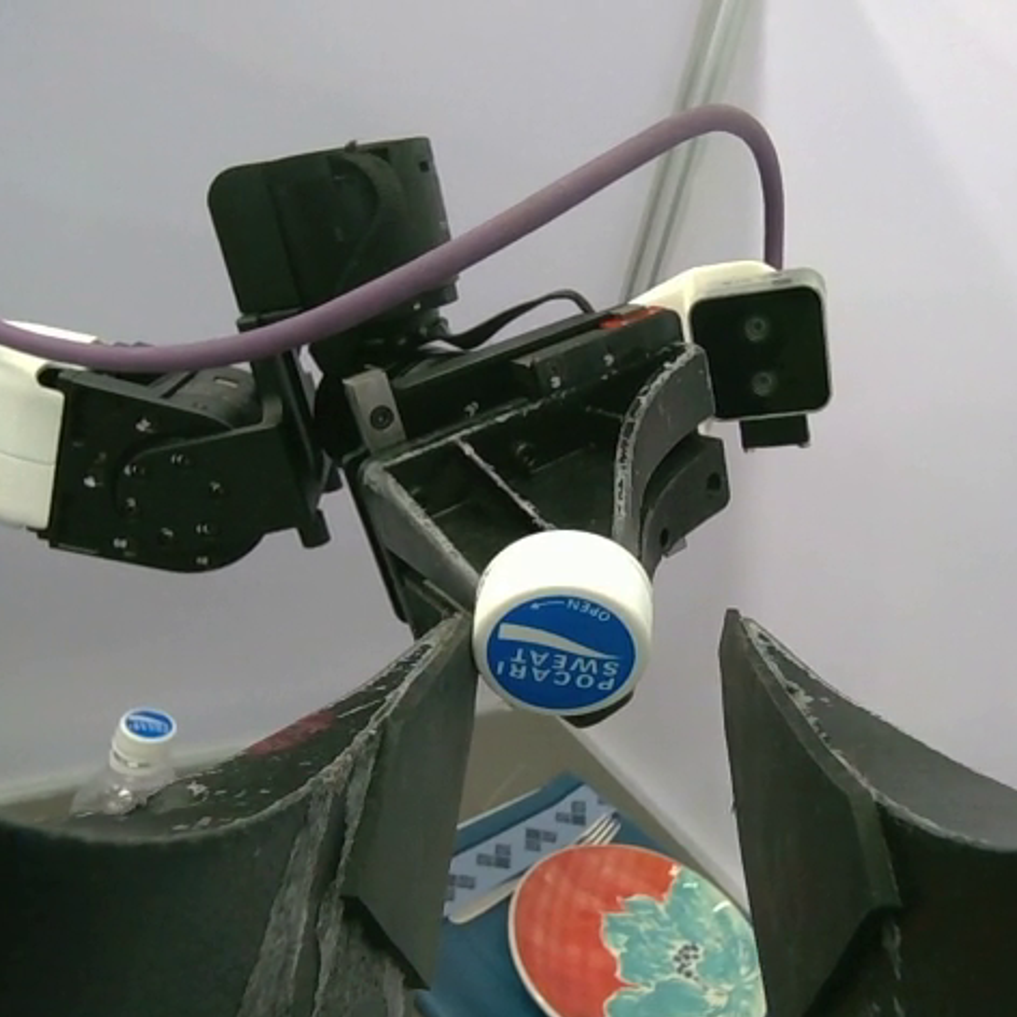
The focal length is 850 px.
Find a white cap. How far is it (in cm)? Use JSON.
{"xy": [565, 597], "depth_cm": 13.1}
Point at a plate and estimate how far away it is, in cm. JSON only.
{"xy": [628, 942], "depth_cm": 69.5}
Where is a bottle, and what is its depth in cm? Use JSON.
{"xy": [138, 765], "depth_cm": 46.8}
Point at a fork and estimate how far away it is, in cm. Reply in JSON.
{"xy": [604, 830], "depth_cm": 82.3}
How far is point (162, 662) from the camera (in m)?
0.770
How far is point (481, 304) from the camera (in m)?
0.815
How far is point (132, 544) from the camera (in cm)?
27.1
